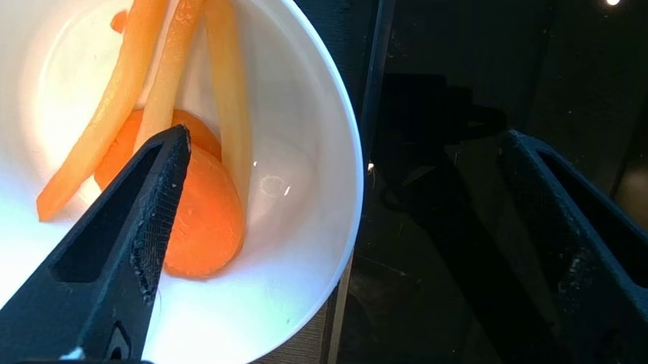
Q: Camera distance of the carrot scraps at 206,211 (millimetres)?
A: 145 mm
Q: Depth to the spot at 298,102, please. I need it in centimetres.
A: 13.9 cm
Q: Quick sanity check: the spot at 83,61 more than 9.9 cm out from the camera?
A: yes
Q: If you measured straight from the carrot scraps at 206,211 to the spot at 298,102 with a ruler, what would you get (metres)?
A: 0.045 m
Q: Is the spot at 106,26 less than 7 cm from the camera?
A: no
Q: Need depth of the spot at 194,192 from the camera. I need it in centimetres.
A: 14.3 cm
